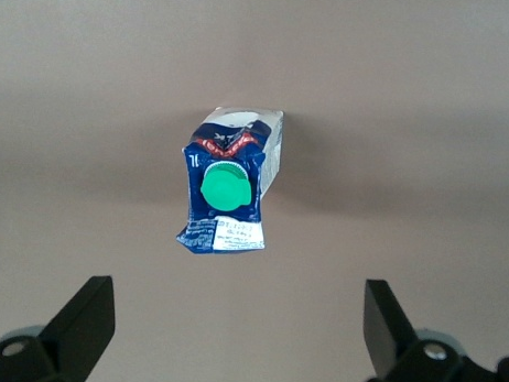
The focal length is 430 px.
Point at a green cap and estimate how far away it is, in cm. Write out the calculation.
Location: (226, 188)
Edge pixels: (201, 186), (250, 186)
Apparent size = 250 − 201 = 49 px
Real size ≈ 3.4 cm
Depth = focal length × real size / apparent size = 430 × 3.4 / 49 = 29.8 cm
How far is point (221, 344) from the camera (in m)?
0.546
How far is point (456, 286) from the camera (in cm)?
50.3
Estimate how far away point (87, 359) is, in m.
0.129
